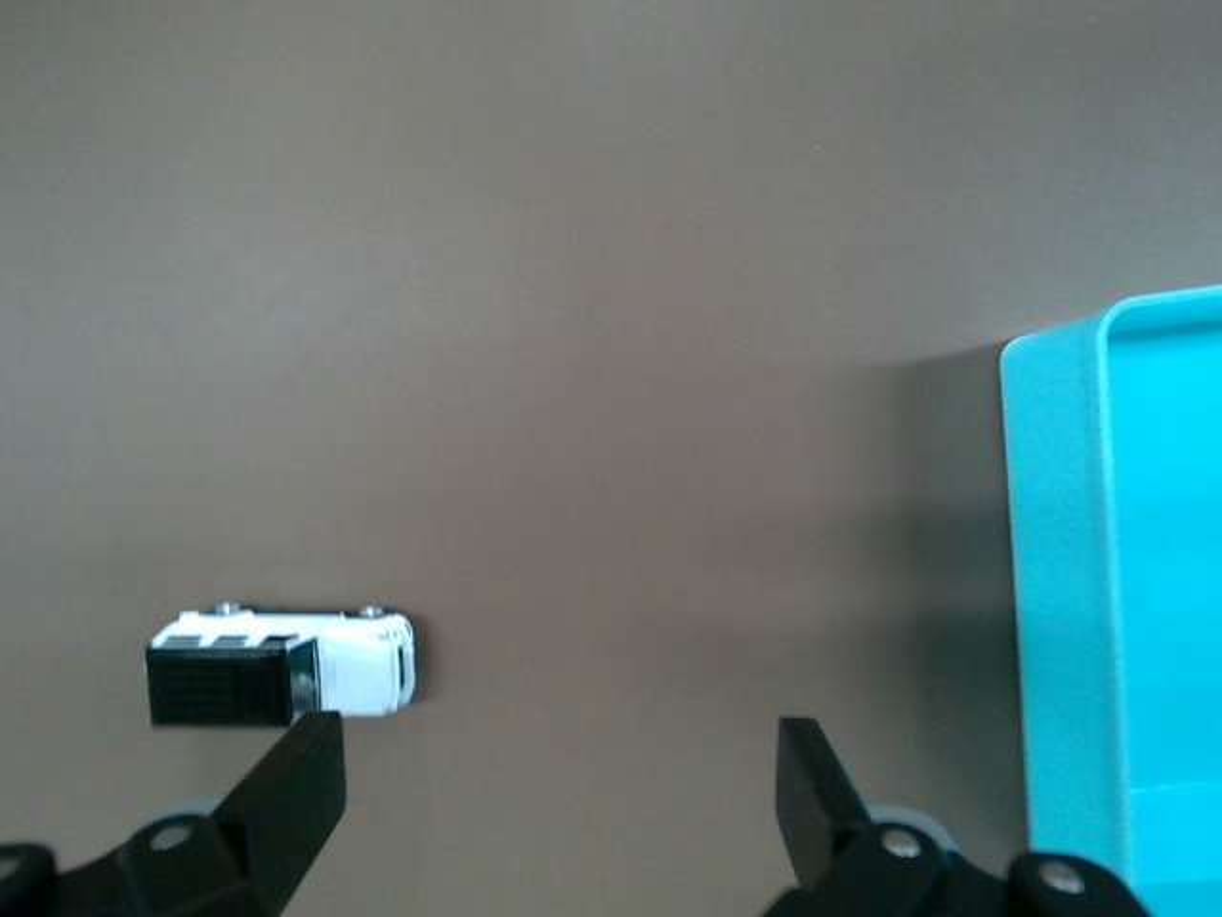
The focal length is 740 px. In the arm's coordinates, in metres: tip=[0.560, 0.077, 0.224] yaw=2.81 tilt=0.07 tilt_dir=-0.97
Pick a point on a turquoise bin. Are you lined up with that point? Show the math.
Turquoise bin: at (1114, 797)
Spot straight below the gripper: (616, 543)
Offset right in the picture ≈ 0.209 m
Offset up in the picture ≈ -0.092 m
Picture right, in the arm's axes = (cos(yaw), sin(yaw)) = (cos(2.81), sin(2.81)) = (-0.946, 0.326)
Picture up, in the arm's axes = (-sin(yaw), cos(yaw)) = (-0.326, -0.946)
Move = offset right · picture right + offset up · picture up = 0.209 · (-0.946, 0.326) + (-0.092) · (-0.326, -0.946) = (-0.168, 0.155) m
Goal = tip + move = (0.560, 0.077) + (-0.168, 0.155) = (0.392, 0.232) m
Length of the move = √((-0.168)² + 0.155²) = 0.229 m
Lined up (within 0.02 m)? 0.229 ≥ 0.02, so no
